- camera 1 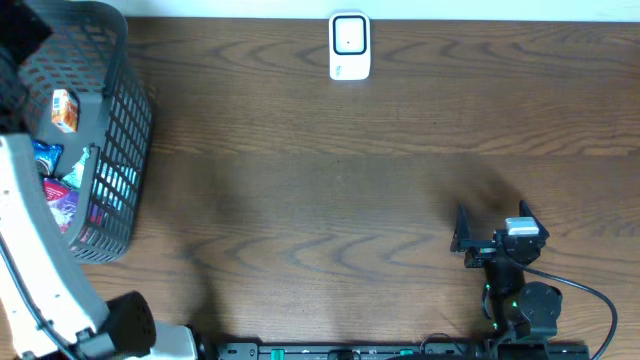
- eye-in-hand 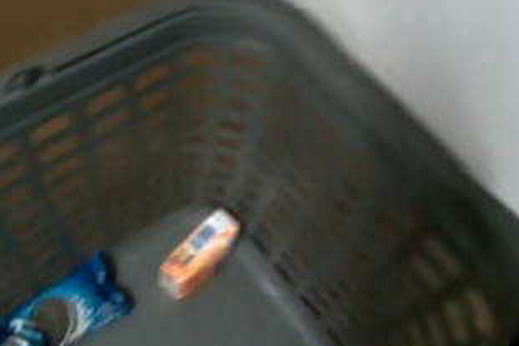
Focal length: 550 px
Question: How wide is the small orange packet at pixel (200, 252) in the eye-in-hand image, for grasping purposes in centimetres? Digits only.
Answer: 4.2

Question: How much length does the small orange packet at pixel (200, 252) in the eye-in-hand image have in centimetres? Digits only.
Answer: 9.0

